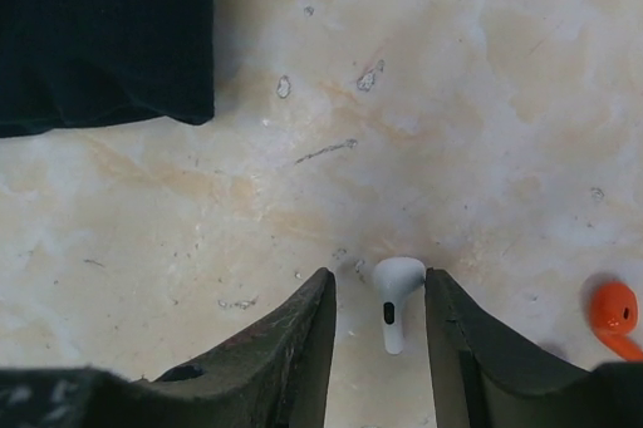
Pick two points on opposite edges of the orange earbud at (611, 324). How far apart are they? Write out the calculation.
Real span ≈ 1.4 cm
Opposite edges: (592, 329), (637, 319)
Span in the image = √((637 − 592)² + (329 − 319)²) = 46 px
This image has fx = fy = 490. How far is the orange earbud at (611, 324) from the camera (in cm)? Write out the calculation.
Depth = focal length × real span / span in the image = 490 × 1.4 / 46 = 14.9 cm
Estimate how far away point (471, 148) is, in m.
0.149
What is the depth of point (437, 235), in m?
0.154
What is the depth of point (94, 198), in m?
0.146
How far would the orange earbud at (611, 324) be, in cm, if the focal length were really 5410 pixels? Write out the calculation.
Depth = focal length × real span / span in the image = 5410 × 1.4 / 46 = 164.7 cm
